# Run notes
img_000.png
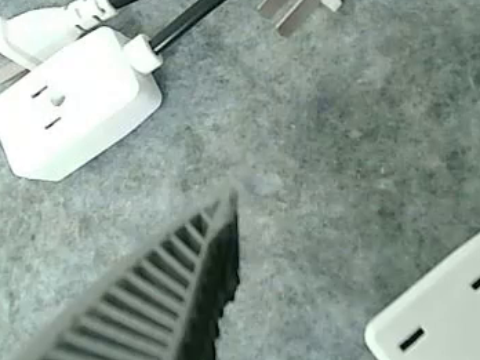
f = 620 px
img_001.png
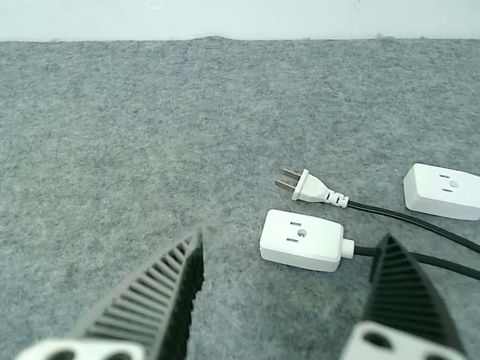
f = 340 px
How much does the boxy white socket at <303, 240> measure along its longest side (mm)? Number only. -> 58
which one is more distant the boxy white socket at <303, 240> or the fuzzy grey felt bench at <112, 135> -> fuzzy grey felt bench
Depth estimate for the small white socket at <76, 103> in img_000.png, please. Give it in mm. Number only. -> 187
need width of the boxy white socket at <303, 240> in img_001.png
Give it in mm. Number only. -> 34
